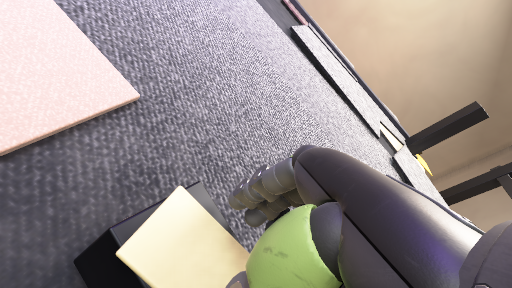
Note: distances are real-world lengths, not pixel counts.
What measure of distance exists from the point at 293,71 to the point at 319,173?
24.20 inches

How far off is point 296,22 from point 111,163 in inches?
38.53

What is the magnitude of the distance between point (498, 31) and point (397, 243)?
221.3cm

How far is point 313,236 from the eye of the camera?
0.09 metres

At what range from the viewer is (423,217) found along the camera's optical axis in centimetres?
6.8

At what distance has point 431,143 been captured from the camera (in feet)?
3.62

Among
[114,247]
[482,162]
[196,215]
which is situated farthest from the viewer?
[482,162]

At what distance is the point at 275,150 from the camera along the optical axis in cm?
42.6

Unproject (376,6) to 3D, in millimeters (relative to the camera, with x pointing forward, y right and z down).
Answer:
(1737, 751, -857)

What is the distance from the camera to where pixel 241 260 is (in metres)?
0.19

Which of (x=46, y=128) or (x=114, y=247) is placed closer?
(x=114, y=247)

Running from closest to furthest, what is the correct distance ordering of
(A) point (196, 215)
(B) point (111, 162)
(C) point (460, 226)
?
(C) point (460, 226) < (A) point (196, 215) < (B) point (111, 162)

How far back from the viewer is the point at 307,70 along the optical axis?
77.8 centimetres

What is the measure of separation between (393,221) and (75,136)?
0.24m

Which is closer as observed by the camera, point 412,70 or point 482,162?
point 412,70

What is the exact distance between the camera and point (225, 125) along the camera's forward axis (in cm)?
37.0

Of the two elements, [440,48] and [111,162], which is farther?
[440,48]

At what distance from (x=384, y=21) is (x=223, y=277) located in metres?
1.99

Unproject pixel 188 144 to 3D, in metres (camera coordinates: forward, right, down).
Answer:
(0.304, -0.074, 0.001)

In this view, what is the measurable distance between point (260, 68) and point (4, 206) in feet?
1.50

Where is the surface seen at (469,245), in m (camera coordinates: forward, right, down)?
(0.060, 0.046, 0.022)

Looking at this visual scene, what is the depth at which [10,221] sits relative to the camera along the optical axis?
0.17m

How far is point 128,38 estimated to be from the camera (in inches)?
12.94
